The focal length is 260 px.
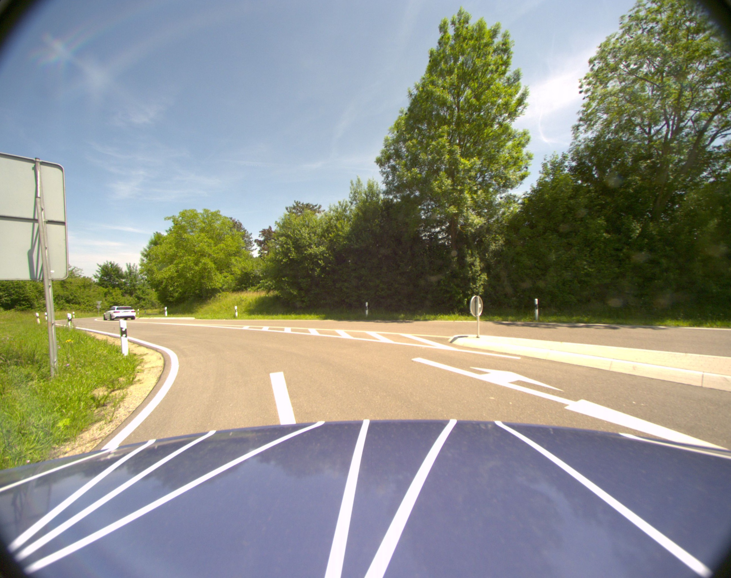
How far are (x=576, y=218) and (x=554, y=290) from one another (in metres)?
3.87

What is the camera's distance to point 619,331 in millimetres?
9223

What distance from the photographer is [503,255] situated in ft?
48.9

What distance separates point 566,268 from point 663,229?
369cm

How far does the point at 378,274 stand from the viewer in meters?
19.4

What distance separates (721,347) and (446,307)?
10717mm

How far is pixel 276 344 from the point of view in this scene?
880 centimetres

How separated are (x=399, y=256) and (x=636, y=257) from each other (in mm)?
11739

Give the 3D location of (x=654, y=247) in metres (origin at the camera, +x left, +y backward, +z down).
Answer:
(-12.71, -11.33, -1.95)

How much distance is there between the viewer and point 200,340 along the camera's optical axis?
10.1 m

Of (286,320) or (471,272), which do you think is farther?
(286,320)

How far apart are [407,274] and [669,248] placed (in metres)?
12.8

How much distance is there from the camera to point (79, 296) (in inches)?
1949

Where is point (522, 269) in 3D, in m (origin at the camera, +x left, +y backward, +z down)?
(-9.00, -14.84, -1.32)

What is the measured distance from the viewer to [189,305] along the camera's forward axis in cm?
3252

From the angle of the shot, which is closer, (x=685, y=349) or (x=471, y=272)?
(x=685, y=349)

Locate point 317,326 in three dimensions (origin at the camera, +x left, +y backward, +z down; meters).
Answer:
(2.67, -13.77, 1.83)

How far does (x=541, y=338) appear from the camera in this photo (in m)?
8.50

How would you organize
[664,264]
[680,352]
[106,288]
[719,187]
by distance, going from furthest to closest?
[106,288] > [719,187] > [664,264] > [680,352]

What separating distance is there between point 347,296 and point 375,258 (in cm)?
370

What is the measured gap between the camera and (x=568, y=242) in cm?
1369

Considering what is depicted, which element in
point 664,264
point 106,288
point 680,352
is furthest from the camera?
point 106,288

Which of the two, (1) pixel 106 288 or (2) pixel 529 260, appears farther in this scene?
(1) pixel 106 288
